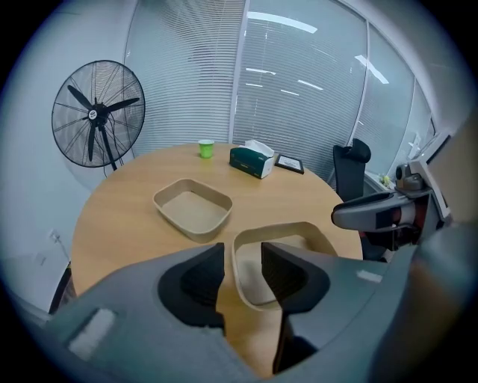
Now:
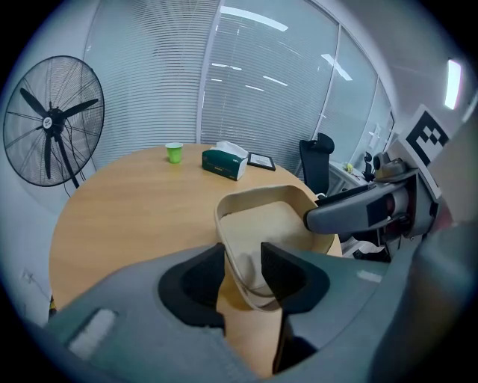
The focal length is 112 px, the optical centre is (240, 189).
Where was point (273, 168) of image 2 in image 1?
[302, 171]
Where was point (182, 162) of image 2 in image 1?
[212, 158]
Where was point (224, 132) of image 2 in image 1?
[257, 134]
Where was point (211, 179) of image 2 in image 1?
[237, 175]
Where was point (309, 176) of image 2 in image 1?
[342, 184]
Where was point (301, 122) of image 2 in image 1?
[336, 127]
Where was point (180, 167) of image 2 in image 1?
[209, 162]
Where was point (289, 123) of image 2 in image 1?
[323, 128]
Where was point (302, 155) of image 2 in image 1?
[336, 161]
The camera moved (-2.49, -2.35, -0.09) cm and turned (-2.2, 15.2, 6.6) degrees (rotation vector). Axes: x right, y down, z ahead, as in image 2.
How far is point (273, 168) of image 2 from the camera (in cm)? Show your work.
Match in image 1: (302, 171)
Lens distortion: too large to triangulate
Depth ~ 56.1 cm
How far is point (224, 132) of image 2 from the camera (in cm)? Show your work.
Match in image 1: (257, 134)
Lens distortion: small
With the camera's turn undone = (257, 134) rotated by (2.2, -15.2, -6.6) degrees = (220, 128)
Parallax in x = 220 - 224 = -4 px, too small to triangulate
Depth ~ 81.0 cm
